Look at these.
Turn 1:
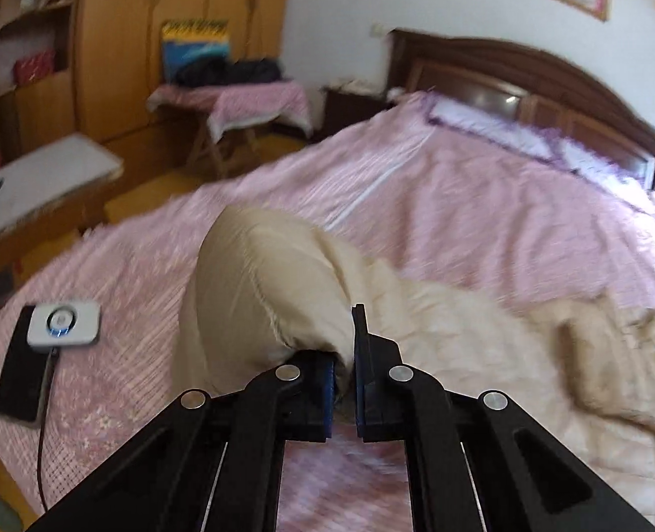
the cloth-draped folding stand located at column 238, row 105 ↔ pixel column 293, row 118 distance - 0.4 metres
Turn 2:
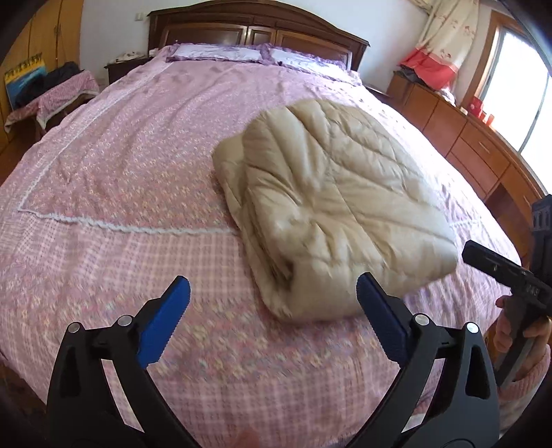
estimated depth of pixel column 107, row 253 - 0.2 metres
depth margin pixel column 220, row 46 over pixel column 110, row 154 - 0.9 metres
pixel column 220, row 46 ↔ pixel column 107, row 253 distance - 1.8 metres
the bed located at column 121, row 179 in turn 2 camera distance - 0.3 metres
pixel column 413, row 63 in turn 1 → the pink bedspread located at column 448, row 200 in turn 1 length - 1.5 metres
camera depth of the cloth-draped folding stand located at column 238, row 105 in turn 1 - 1.2 metres
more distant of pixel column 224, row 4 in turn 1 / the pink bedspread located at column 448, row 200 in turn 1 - pixel column 224, row 4 in turn 1
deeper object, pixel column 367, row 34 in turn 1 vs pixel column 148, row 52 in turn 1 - pixel column 367, row 34 in turn 1
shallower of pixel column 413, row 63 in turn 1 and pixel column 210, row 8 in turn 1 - pixel column 210, row 8 in turn 1
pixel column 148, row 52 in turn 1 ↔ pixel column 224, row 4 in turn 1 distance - 0.6 metres
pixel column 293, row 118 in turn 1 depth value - 1.5 metres
